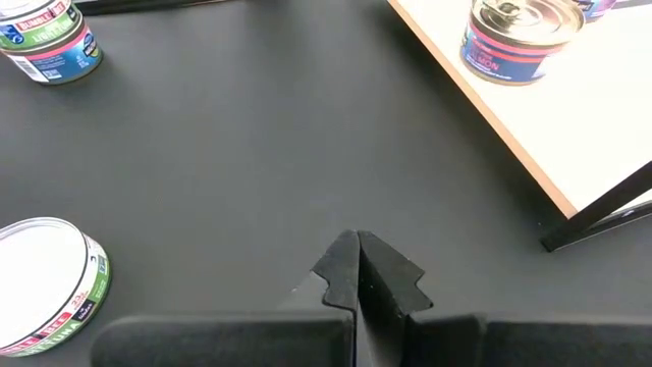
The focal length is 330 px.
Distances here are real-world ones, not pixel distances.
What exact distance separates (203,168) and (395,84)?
215 millimetres

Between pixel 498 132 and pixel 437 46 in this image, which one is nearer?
pixel 498 132

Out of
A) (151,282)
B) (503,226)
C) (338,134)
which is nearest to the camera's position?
(151,282)

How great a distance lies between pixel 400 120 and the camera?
32.3cm

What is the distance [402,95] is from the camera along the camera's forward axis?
343 millimetres

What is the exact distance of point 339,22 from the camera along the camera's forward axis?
1.375 ft

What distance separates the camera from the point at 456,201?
0.272 m

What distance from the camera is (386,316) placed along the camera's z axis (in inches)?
2.75

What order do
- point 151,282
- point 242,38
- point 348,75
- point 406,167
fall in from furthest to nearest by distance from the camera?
1. point 242,38
2. point 348,75
3. point 406,167
4. point 151,282

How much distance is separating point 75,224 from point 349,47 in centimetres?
32.8

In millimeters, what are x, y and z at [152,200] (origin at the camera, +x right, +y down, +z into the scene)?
(-146, 12, 277)

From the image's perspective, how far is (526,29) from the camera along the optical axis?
0.254 meters

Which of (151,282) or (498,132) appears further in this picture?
(498,132)

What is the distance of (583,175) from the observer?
0.230 m

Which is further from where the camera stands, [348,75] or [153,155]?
[348,75]

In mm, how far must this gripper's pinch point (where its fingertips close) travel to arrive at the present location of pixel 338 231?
151

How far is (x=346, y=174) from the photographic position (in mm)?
289

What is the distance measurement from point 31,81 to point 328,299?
0.471 meters

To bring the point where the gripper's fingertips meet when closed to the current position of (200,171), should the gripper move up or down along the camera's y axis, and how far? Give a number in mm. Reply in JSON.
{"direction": "up", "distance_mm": 31}

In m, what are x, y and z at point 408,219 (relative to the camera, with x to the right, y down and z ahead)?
(0.066, 0.027, 0.264)

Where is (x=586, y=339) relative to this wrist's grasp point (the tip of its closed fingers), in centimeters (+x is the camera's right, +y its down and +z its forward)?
(1.6, -0.3, -7.6)

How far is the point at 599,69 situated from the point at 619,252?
0.546 ft

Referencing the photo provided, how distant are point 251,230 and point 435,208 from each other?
149 mm

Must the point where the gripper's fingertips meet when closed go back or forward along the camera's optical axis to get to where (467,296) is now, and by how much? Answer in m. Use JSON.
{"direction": "forward", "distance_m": 0.121}

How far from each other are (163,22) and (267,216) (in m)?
0.328

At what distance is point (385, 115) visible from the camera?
0.327 metres

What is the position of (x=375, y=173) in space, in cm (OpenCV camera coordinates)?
(4.3, -1.1, 28.9)
